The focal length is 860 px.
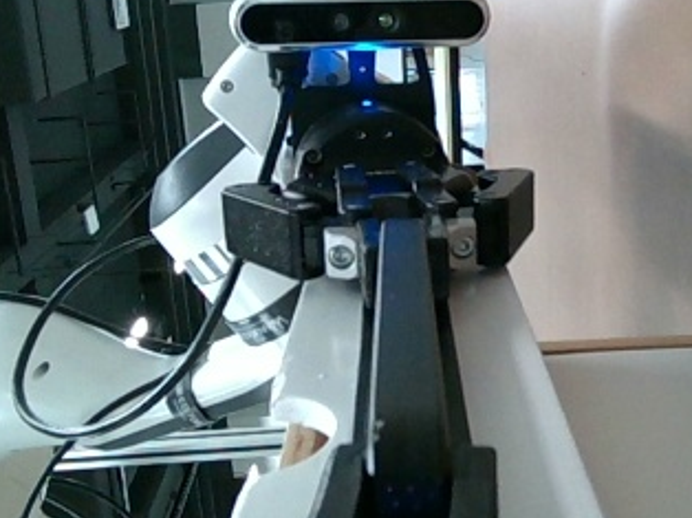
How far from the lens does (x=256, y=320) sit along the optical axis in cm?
49.8

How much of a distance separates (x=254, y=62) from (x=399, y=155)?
0.373ft

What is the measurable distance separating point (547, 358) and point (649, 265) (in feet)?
0.656

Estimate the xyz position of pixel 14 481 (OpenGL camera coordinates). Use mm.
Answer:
(-221, -149, -628)

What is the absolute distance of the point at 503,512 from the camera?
0.167 m

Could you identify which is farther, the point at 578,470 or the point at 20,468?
the point at 20,468

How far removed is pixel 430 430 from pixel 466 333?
92 millimetres

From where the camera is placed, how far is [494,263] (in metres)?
0.280

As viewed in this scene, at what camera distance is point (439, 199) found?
10.88 inches

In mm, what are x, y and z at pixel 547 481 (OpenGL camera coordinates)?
(42, -46, -176)

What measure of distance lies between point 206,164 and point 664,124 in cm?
27.9

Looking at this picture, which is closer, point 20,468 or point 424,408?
point 424,408

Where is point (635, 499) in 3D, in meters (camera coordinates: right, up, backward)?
(0.103, -0.086, -0.299)

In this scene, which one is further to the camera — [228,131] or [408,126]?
[228,131]

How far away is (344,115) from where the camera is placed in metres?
0.329

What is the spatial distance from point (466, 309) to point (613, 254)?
441mm

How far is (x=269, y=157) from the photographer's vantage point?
0.342 meters

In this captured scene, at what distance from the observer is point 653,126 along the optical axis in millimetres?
533

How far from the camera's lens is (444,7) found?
1.080 ft

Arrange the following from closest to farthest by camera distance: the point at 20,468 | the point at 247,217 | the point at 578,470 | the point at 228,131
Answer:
1. the point at 578,470
2. the point at 247,217
3. the point at 228,131
4. the point at 20,468

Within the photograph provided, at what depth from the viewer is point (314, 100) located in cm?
34.2

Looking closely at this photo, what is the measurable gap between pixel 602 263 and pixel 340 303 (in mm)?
465

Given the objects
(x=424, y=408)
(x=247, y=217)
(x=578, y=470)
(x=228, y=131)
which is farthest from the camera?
(x=228, y=131)
